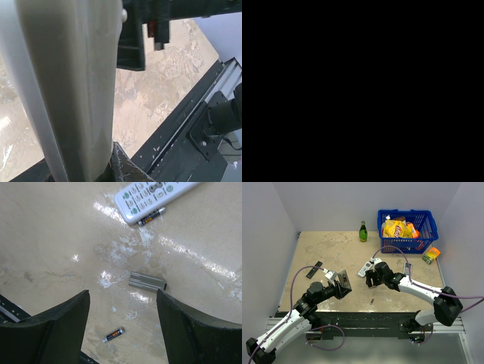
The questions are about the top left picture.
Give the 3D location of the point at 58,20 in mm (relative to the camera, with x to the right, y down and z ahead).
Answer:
(-13, -14, 48)

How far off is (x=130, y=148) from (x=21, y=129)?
0.175 metres

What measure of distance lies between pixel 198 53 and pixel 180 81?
0.474 ft

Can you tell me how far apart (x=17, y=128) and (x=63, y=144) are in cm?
25.1

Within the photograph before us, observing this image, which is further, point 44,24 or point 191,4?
point 191,4

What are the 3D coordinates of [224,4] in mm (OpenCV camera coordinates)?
(89, -74, 218)

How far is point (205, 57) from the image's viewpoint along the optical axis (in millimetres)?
664

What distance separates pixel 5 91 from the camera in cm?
30.6

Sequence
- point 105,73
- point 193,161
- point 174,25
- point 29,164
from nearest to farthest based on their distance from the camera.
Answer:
point 105,73 → point 29,164 → point 193,161 → point 174,25

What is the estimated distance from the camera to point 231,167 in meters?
0.511

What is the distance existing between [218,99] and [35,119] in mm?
581

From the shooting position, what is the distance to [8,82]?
0.314 metres

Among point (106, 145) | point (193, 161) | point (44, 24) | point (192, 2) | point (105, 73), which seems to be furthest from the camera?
point (193, 161)

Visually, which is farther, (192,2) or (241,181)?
(241,181)

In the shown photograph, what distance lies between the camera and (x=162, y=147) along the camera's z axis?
432mm

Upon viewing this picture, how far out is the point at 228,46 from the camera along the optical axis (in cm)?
73.8

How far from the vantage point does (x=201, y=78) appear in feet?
1.992

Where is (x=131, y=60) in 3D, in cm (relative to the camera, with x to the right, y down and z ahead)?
(1.0, -2.8, 23.2)

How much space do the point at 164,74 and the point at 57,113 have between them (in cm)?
47.6

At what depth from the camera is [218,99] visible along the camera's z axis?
589 mm

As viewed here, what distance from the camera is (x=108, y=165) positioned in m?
0.109

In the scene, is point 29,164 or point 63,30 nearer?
point 63,30

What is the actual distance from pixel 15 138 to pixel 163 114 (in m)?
0.281
